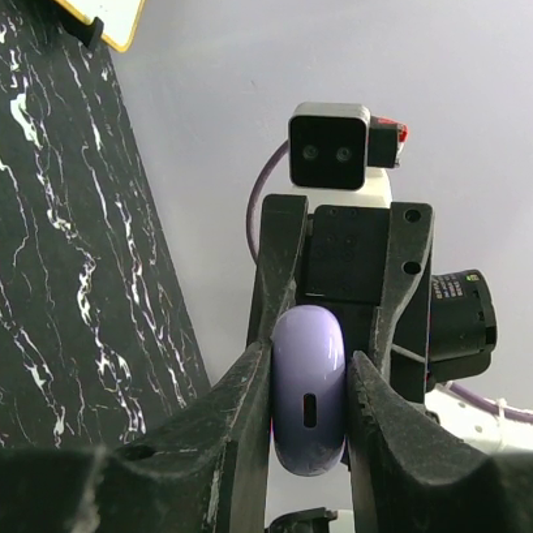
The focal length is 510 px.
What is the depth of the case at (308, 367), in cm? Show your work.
Real size ≈ 4.6 cm
Edges: (308, 305), (308, 476)
Size in pixels = 476 - 305 = 171 px
Distance = focal length × real size / size in pixels = 510 × 4.6 / 171 = 13.7 cm
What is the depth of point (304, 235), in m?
0.25
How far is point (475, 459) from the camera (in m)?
0.07
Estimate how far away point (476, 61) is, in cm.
63.8
